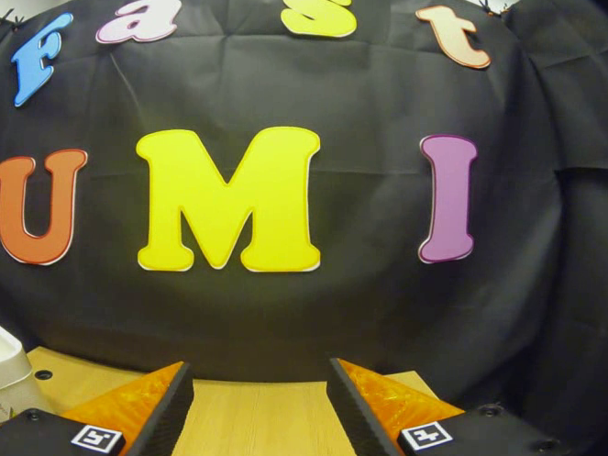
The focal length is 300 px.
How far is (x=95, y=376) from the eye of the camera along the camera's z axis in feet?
1.369

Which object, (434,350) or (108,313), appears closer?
(108,313)

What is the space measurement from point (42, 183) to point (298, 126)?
1.750 ft

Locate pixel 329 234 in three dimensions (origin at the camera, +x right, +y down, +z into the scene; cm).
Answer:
(4.3, 1.2, 48.8)

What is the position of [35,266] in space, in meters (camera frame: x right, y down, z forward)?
(-0.569, 0.092, 0.420)

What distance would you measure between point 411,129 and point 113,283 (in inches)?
25.20

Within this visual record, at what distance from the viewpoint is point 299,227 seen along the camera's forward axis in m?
0.482

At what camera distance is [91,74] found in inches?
15.92

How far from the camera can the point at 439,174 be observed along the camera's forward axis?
49.2 centimetres

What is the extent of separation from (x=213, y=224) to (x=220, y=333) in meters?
0.229

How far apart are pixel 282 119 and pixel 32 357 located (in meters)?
0.829

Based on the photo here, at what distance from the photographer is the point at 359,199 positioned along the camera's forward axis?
0.488m

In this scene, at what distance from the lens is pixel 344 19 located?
46.0 centimetres

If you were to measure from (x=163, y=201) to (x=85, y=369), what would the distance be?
0.468 meters

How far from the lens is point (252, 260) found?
0.479 m

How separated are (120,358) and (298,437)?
1.329ft

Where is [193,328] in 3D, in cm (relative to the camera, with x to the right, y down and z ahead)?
(-19.9, 21.2, 47.8)

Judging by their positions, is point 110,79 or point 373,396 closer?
point 373,396

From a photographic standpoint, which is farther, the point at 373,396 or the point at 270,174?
the point at 270,174

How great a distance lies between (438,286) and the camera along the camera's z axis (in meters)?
0.519

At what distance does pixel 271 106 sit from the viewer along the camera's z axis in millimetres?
464
